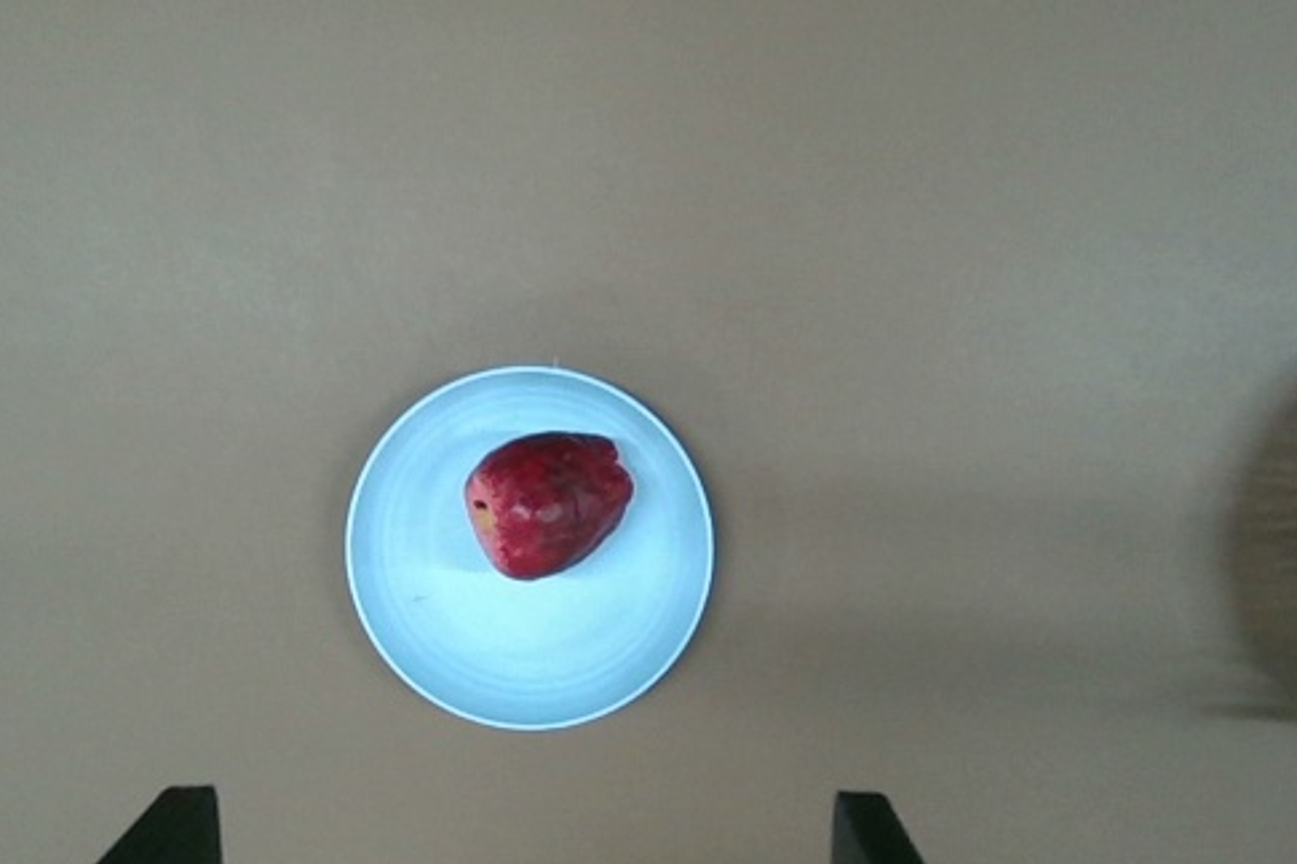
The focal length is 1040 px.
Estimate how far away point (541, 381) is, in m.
0.561
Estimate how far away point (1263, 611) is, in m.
0.585
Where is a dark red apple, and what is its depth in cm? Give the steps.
Location: (544, 501)
Edge pixels: (476, 534), (621, 466)
Apparent size = √((621 − 476)² + (534 − 466)²) = 160 px
Physical size ≈ 8.2 cm
Distance = focal length × physical size ÷ apparent size = 1040 × 8.2 ÷ 160 = 53.3 cm
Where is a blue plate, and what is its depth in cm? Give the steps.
Location: (549, 651)
Edge pixels: (346, 548), (712, 548)
Apparent size = 712 − 346 = 366 px
Physical size ≈ 19.9 cm
Distance = focal length × physical size ÷ apparent size = 1040 × 19.9 ÷ 366 = 56.5 cm
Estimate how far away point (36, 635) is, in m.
0.592
